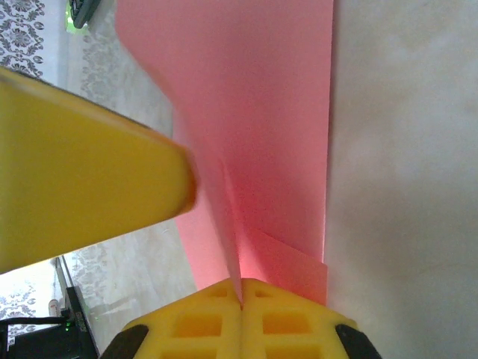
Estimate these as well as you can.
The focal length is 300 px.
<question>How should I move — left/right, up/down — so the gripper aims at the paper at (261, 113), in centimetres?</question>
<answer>0.7 centimetres right, then 5.0 centimetres up</answer>
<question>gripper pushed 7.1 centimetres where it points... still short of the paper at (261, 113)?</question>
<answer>No</answer>
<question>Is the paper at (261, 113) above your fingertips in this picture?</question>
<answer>Yes</answer>
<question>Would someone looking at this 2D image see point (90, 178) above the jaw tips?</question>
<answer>Yes</answer>
